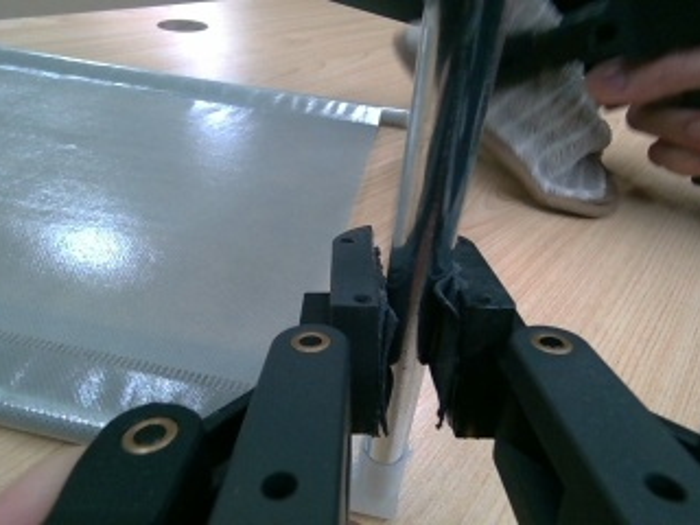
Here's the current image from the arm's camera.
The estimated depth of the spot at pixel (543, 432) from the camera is 6.2 cm.
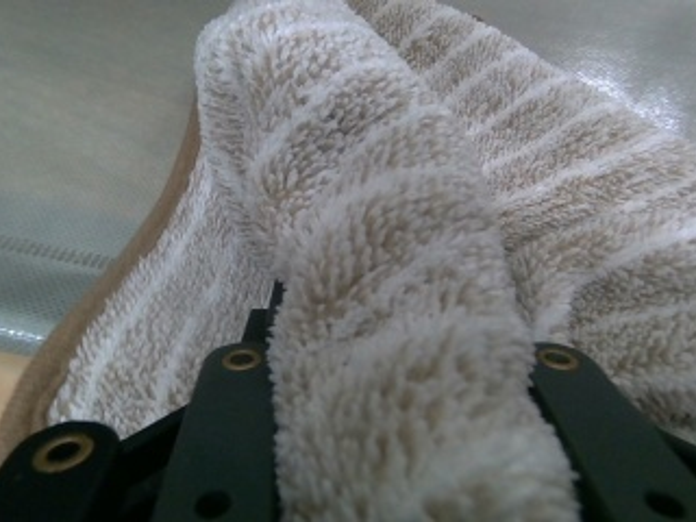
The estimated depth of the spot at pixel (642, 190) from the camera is 13.1 cm.
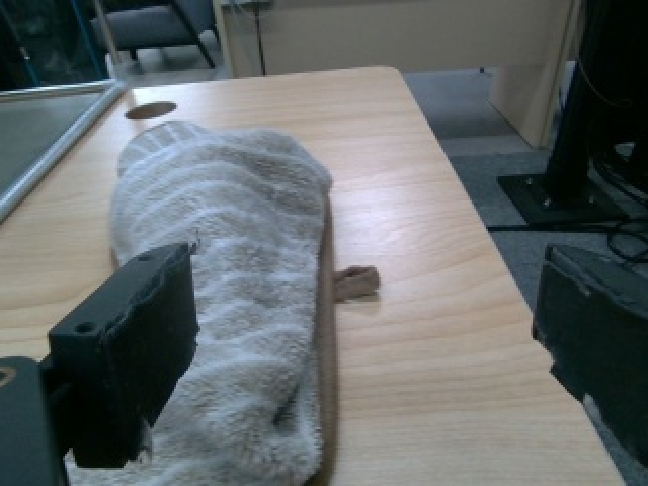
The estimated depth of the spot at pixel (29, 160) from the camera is 34.9 cm.
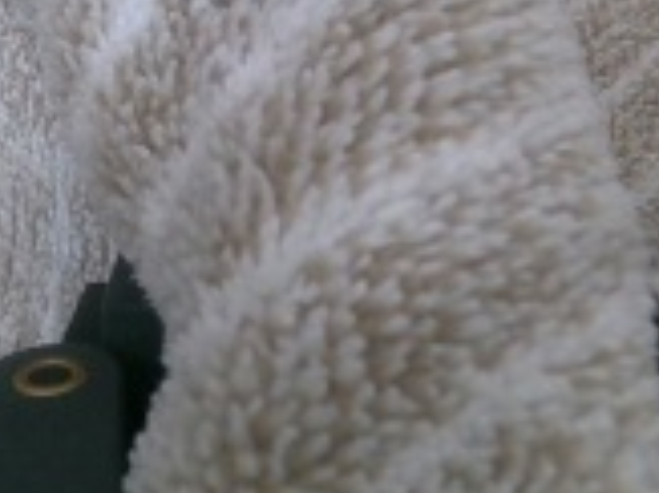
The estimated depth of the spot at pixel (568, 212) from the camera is 6.9 cm.
